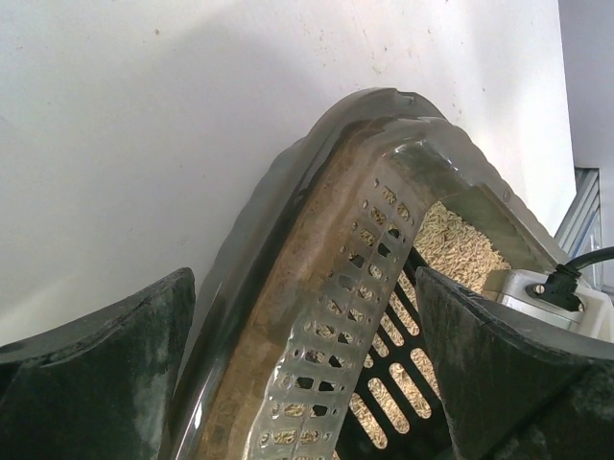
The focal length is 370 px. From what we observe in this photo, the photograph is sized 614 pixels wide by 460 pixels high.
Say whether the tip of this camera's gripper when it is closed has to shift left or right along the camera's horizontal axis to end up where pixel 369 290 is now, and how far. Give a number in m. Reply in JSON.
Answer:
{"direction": "right", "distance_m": 0.027}

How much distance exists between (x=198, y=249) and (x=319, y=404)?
89 millimetres

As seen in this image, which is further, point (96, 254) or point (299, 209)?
point (96, 254)

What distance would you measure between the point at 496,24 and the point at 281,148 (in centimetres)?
27.4

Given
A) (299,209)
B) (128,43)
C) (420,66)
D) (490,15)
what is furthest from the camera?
(490,15)

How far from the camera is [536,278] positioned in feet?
0.625

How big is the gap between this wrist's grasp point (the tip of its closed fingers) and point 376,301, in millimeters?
35

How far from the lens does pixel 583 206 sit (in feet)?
1.946

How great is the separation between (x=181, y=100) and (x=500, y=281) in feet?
0.605

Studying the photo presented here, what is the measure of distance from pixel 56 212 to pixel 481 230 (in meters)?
0.279

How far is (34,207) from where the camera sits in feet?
0.445

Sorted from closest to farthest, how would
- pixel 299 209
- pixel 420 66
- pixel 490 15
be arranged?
pixel 299 209, pixel 420 66, pixel 490 15

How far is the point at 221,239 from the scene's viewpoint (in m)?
0.187

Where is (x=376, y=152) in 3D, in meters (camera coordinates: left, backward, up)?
(-0.026, -0.146, 0.030)

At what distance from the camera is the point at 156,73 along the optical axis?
0.157 meters

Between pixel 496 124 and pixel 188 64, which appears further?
pixel 496 124

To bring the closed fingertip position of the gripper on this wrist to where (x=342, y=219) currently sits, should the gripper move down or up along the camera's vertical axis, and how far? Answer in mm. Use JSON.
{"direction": "up", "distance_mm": 23}

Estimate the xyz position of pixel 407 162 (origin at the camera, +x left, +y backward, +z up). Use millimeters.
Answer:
(-41, -156, 29)

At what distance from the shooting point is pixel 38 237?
13.8cm

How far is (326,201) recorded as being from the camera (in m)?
0.133

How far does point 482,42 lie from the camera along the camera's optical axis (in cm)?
32.8

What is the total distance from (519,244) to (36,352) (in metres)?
0.305

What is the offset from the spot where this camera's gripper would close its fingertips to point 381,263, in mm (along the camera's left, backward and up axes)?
(-32, -9, 5)

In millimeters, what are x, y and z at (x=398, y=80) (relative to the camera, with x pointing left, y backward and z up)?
(-62, -261, 105)

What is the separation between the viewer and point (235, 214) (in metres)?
0.191

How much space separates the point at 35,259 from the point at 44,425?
0.094 meters
